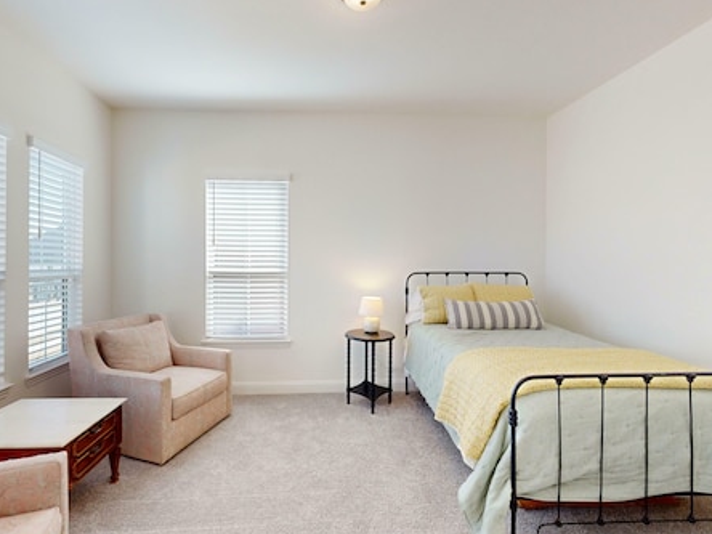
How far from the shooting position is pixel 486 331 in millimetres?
3259

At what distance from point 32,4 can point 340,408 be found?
139 inches

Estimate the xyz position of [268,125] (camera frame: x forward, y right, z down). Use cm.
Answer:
(373, -87, -138)

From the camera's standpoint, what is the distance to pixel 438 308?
139 inches

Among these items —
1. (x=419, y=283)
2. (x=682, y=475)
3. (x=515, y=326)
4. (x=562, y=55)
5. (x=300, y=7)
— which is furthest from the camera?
(x=419, y=283)

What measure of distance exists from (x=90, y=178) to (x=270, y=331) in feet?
6.98

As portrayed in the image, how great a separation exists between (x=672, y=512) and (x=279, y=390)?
9.53 ft

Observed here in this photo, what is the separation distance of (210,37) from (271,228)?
5.81 feet

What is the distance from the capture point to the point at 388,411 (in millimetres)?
3443

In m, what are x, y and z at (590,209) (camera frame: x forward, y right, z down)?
(3.57, 2.05, -0.51)

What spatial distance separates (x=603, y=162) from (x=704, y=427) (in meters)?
2.30

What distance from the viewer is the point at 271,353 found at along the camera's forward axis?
3.82 m

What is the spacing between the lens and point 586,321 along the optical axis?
12.0 feet

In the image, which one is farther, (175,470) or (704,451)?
(175,470)

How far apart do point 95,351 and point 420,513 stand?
2322 millimetres

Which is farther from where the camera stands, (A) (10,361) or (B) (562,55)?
(B) (562,55)

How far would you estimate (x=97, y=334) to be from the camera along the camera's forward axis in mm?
2681

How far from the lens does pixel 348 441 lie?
2.86 meters

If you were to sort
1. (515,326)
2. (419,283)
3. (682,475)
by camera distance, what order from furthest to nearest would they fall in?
1. (419,283)
2. (515,326)
3. (682,475)

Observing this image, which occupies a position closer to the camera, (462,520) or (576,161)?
(462,520)

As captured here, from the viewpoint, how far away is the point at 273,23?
2285 mm

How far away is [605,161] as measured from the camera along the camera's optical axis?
3.40 meters

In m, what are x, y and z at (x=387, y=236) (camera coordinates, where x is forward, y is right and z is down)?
(3.94, 0.30, -0.31)
